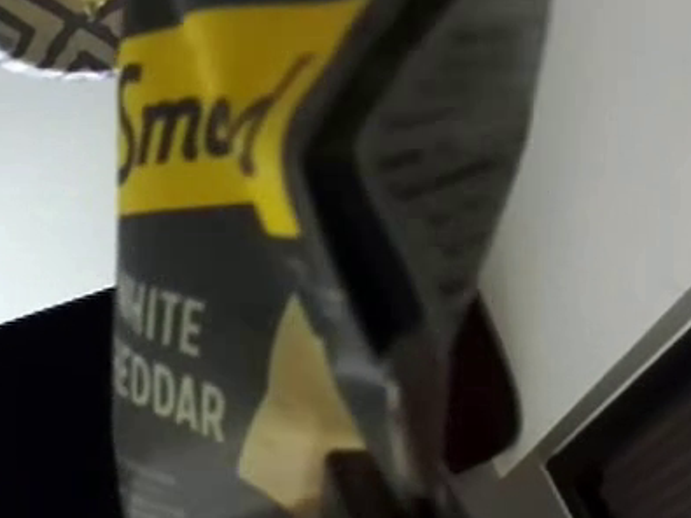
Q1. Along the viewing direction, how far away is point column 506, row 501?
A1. 1320 millimeters

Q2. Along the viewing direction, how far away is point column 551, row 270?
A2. 1121 millimeters

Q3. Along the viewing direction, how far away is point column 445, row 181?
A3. 147 millimeters

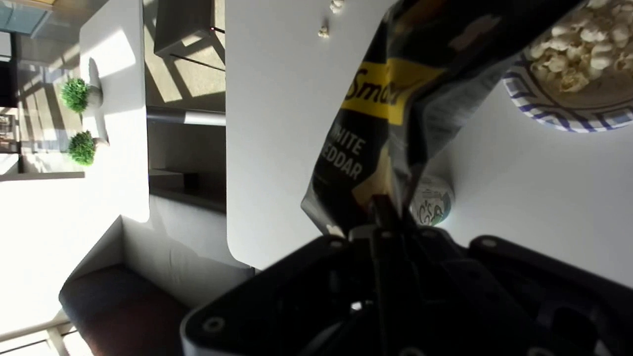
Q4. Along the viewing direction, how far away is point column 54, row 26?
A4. 4638 millimeters

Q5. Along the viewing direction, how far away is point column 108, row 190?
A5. 1479 millimeters

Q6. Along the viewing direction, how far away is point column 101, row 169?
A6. 1535 millimeters

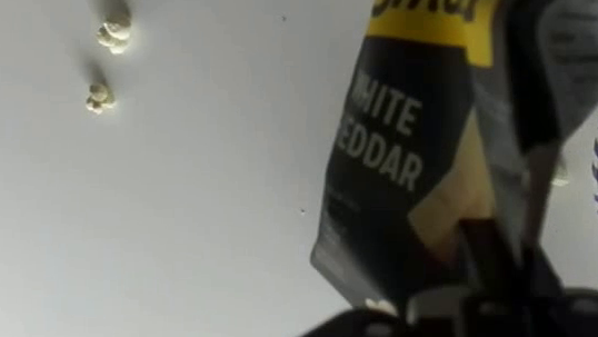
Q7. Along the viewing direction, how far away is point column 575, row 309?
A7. 127 millimeters

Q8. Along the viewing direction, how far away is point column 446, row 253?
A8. 161 millimeters

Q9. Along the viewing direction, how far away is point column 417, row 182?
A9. 165 millimeters

